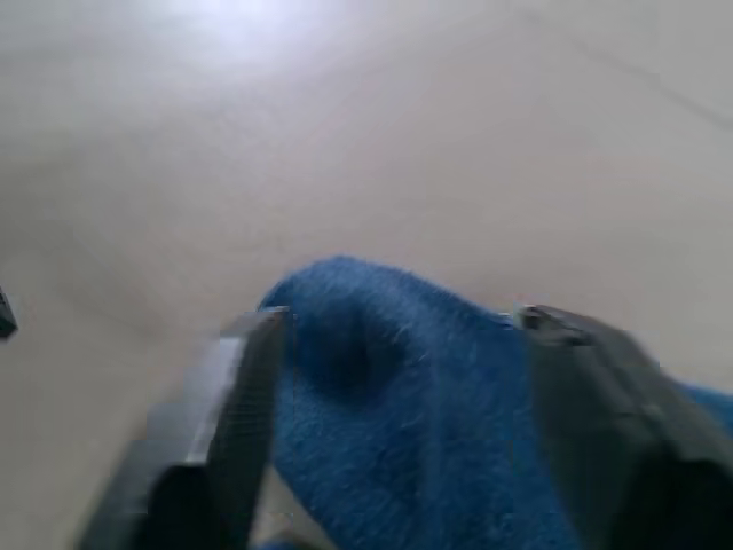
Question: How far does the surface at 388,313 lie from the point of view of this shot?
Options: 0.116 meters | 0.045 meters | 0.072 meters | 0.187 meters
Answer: 0.116 meters

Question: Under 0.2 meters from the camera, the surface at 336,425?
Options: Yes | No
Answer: Yes

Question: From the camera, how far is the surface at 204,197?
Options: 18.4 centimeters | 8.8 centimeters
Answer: 18.4 centimeters

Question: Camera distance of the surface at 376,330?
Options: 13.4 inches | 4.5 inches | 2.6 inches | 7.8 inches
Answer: 4.5 inches

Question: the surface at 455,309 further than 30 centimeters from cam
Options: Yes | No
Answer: No

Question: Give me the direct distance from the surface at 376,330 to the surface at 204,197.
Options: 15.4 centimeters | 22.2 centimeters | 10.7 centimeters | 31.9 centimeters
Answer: 10.7 centimeters

